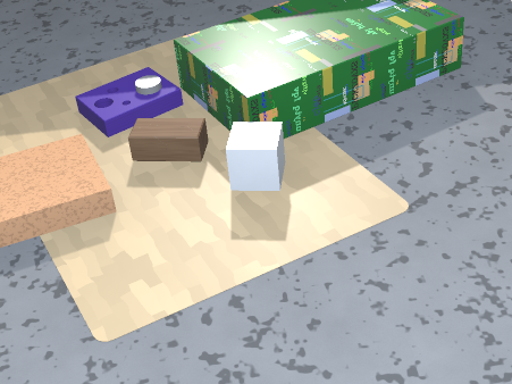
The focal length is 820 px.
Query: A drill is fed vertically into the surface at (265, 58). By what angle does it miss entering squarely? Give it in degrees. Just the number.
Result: 0
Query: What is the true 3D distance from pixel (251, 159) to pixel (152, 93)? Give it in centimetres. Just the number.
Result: 16
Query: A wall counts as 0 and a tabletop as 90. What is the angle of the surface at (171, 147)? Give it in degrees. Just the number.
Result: 0
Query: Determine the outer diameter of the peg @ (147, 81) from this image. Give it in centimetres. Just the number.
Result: 2
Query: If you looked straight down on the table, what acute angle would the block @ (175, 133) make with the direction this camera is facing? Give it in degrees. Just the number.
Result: 78
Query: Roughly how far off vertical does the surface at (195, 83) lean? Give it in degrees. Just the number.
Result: 0
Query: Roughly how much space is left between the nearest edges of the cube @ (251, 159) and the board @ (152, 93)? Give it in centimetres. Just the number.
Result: 11
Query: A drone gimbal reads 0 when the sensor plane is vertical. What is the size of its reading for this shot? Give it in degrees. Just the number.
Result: 37
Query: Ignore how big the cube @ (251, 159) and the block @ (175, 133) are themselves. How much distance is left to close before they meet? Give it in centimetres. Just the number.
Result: 3
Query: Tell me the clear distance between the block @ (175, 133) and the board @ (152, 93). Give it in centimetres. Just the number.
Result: 3
